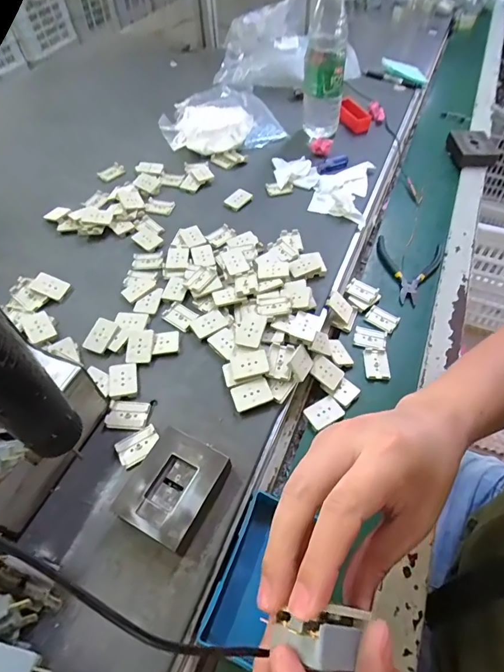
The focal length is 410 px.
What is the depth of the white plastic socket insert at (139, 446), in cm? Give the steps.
Edges: (118, 458), (158, 435)
True span across the line of sight ≈ 4.3 cm
Span in pixels = √((158 − 118)² + (458 − 435)²) = 46 px
Distance from the camera = focal length × true span / span in pixels = 410 × 4.3 / 46 = 38.3 cm
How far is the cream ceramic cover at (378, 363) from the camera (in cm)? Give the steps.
Edges: (376, 350), (376, 380)
True span across the line of sight ≈ 3.6 cm
Span in pixels = 380 − 350 = 30 px
Distance from the camera = focal length × true span / span in pixels = 410 × 3.6 / 30 = 49.2 cm
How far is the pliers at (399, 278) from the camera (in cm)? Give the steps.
Edges: (380, 235), (412, 306)
True span across the line of sight ≈ 10.9 cm
Span in pixels = √((412 − 380)² + (306 − 235)²) = 78 px
Distance from the camera = focal length × true span / span in pixels = 410 × 10.9 / 78 = 57.3 cm
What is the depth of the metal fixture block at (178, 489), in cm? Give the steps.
Edges: (200, 441), (141, 532)
True span across the line of sight ≈ 9.1 cm
Span in pixels = √((200 − 141)² + (532 − 441)²) = 108 px
Distance from the camera = focal length × true span / span in pixels = 410 × 9.1 / 108 = 34.5 cm
